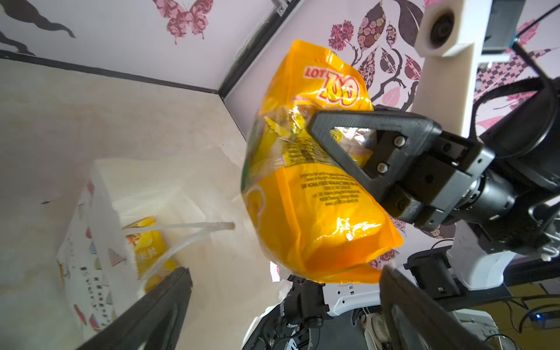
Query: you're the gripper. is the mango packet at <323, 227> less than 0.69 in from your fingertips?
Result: No.
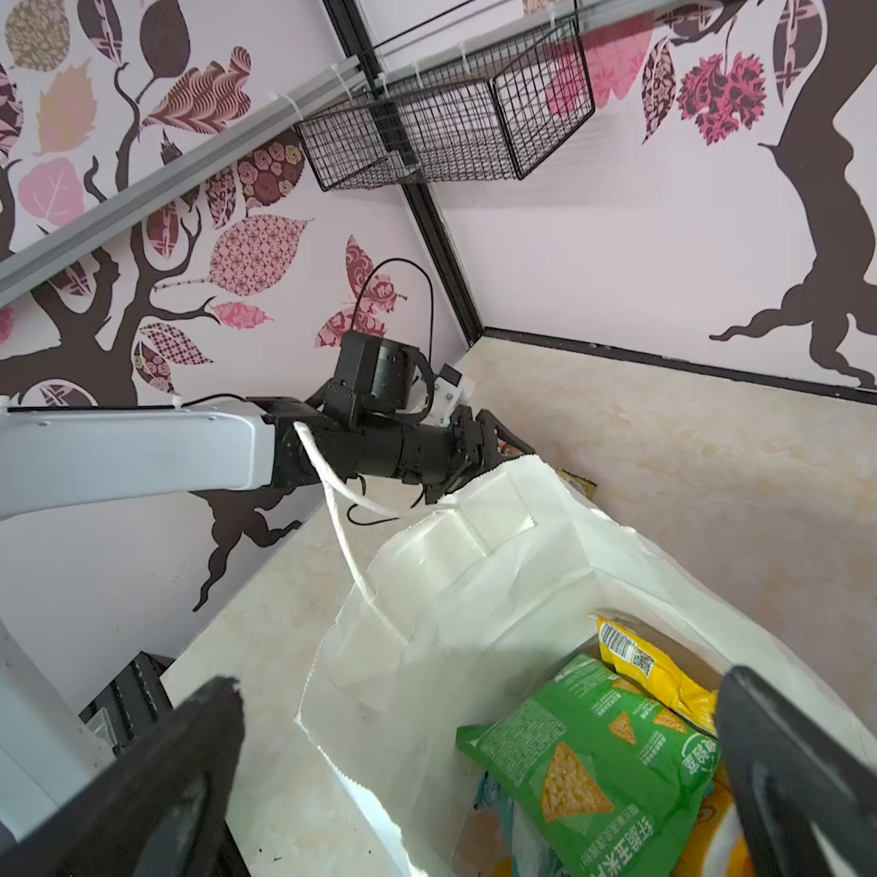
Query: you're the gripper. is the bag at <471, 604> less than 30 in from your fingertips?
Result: Yes.
